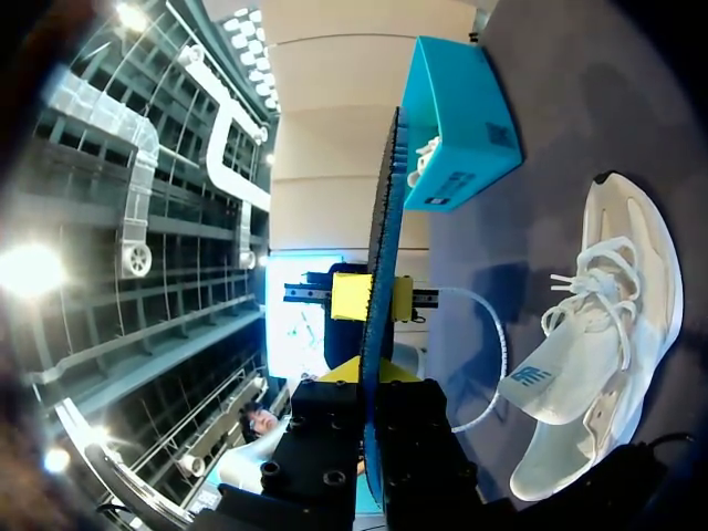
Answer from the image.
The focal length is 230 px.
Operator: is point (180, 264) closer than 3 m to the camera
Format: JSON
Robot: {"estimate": false}
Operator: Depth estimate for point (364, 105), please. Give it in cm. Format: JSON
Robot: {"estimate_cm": 187.0}
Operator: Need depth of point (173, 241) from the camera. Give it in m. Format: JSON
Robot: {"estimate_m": 3.999}
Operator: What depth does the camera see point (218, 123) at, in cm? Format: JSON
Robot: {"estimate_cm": 352.4}
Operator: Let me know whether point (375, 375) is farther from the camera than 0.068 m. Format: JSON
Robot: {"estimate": true}
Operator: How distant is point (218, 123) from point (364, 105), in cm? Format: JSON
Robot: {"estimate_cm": 400.9}
